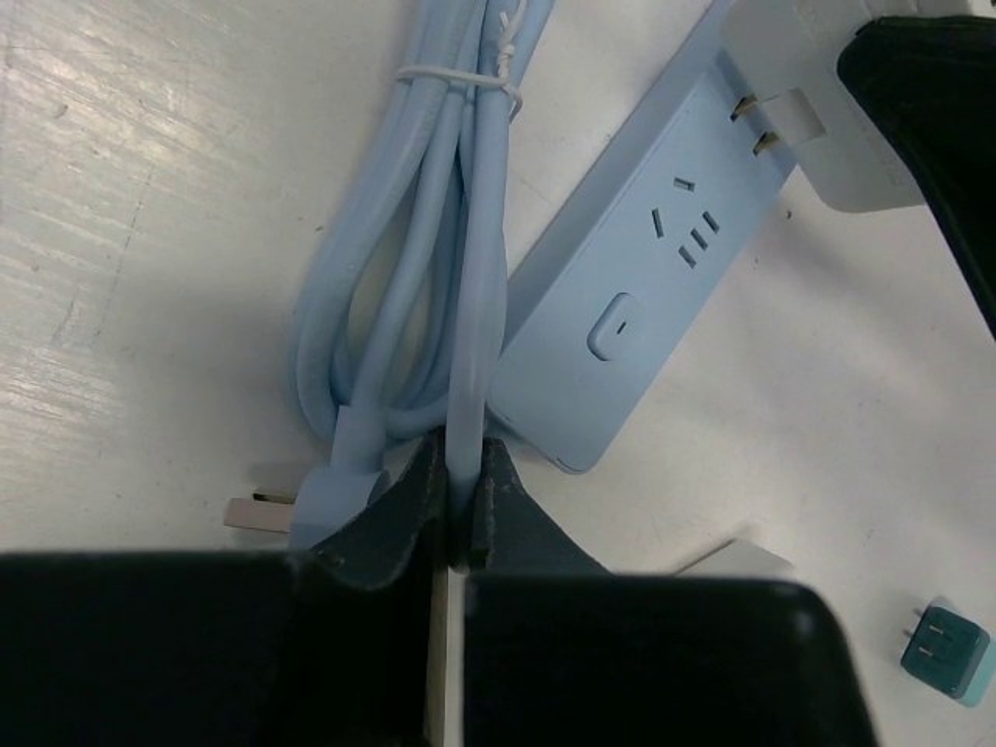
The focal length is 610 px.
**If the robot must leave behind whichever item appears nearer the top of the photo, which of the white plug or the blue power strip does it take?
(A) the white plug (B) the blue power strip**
(B)

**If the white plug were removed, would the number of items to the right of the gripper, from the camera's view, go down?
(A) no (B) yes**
(B)

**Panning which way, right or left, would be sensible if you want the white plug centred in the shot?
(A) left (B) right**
(B)

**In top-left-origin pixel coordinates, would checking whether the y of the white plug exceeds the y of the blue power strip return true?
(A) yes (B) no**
(B)

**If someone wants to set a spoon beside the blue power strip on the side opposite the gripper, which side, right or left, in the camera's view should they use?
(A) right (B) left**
(A)

